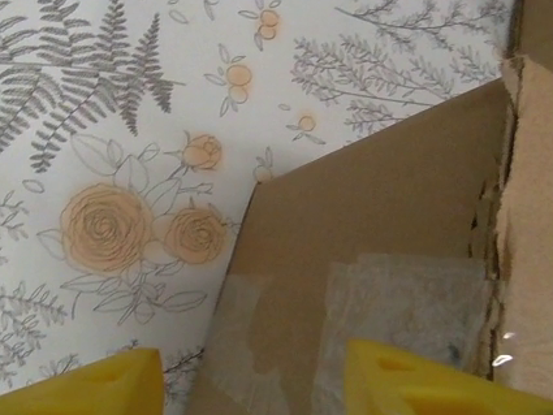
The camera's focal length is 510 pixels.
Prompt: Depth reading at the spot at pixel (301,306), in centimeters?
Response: About 15.8 centimetres.

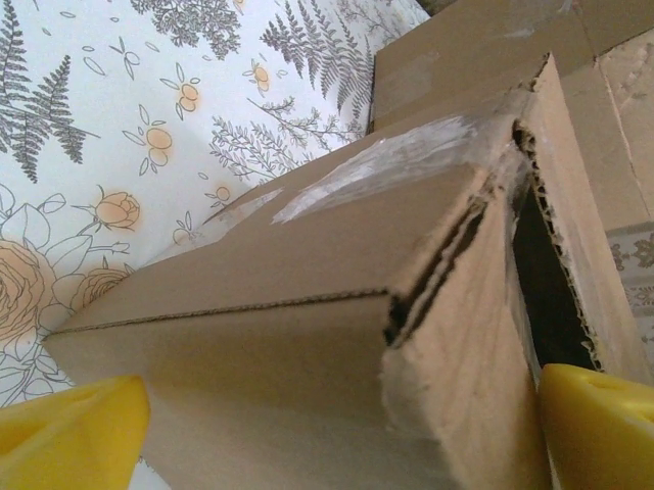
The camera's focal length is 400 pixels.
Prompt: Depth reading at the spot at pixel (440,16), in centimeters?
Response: About 33.3 centimetres.

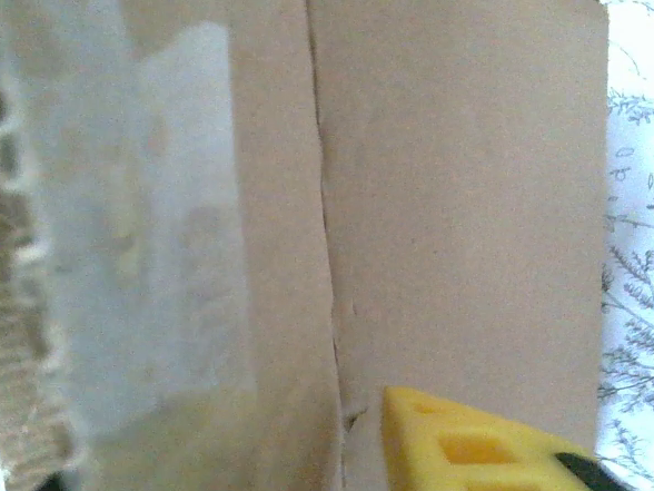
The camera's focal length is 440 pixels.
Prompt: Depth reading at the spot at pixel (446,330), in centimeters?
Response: About 11.4 centimetres.

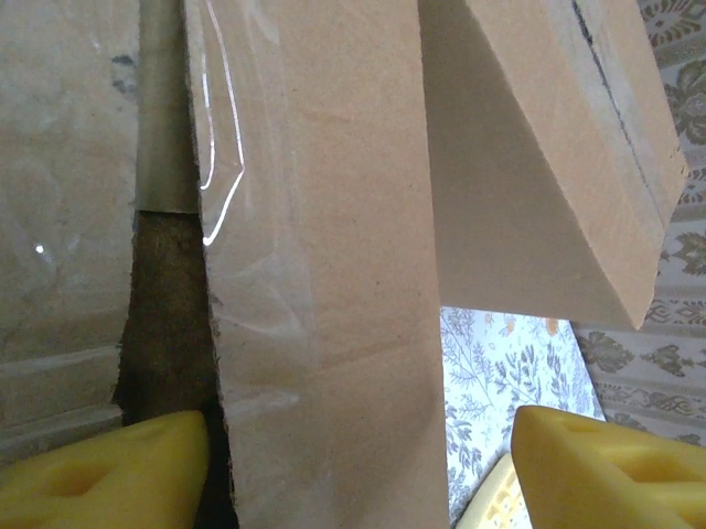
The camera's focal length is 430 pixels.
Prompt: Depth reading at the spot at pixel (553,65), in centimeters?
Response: About 18.0 centimetres.

